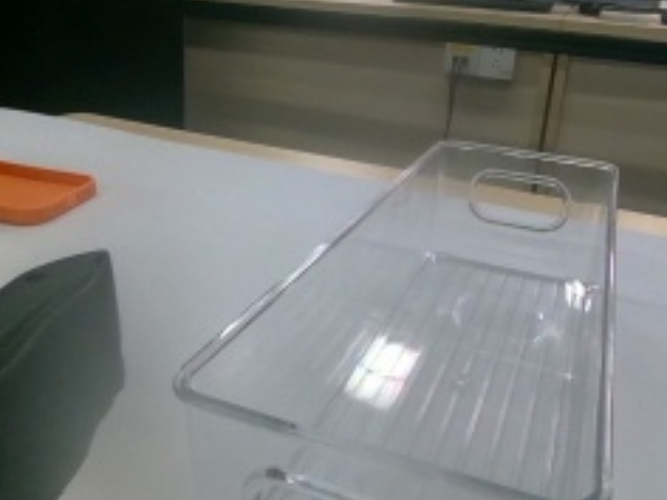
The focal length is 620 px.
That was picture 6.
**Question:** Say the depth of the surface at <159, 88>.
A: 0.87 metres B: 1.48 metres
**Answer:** B

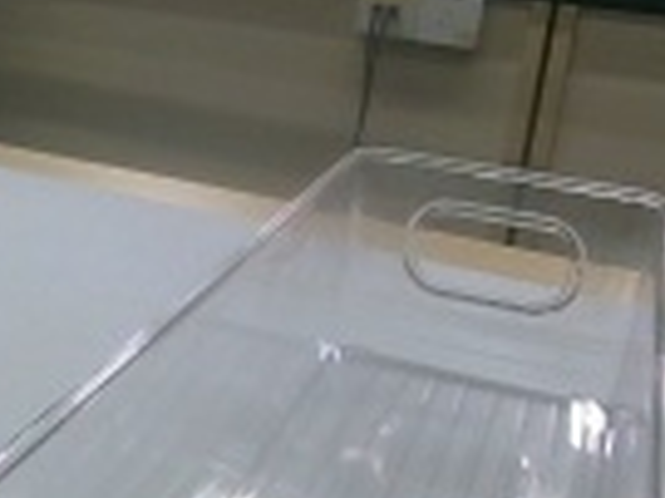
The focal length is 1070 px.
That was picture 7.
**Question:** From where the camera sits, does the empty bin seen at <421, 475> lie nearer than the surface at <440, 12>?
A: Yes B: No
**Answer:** A

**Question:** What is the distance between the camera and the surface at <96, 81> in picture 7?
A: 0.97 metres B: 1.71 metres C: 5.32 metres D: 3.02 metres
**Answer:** B

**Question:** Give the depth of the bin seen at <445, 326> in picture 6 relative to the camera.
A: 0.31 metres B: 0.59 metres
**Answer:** A

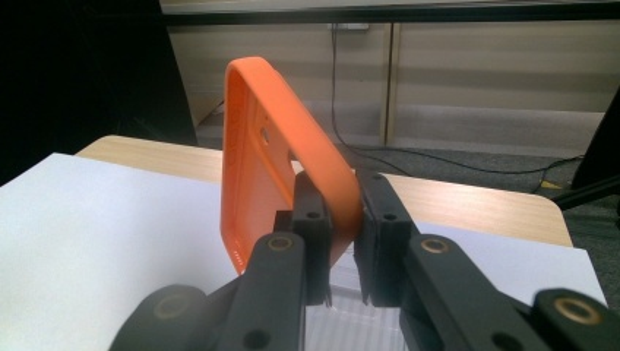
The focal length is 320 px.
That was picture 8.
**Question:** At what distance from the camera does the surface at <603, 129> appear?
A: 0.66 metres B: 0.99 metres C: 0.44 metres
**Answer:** B

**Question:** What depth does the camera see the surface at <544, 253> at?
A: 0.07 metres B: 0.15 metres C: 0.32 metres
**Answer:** C

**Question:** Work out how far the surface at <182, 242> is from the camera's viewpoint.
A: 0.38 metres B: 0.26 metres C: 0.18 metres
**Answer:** A

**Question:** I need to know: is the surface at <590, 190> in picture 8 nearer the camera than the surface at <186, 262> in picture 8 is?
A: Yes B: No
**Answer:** B

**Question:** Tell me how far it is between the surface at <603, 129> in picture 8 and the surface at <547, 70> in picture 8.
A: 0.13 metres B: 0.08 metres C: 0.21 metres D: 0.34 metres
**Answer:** D

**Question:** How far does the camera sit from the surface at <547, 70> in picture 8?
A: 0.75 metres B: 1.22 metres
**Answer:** B

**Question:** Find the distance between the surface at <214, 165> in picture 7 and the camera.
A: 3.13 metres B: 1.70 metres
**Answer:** B

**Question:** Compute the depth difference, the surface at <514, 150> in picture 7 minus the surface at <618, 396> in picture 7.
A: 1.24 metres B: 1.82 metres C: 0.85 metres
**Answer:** A

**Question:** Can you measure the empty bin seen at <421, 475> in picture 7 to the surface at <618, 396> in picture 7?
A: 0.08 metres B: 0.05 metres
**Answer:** A

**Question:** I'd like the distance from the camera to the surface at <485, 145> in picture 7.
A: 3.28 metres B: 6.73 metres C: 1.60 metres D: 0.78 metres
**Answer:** C

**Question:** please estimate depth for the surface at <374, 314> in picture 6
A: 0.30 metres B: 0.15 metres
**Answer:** A

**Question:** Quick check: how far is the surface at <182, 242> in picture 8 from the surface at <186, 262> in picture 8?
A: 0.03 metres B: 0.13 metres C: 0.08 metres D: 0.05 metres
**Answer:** A

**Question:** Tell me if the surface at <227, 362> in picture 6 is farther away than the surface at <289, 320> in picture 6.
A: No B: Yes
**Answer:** A

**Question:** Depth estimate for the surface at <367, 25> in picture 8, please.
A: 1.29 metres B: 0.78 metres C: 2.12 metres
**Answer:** A

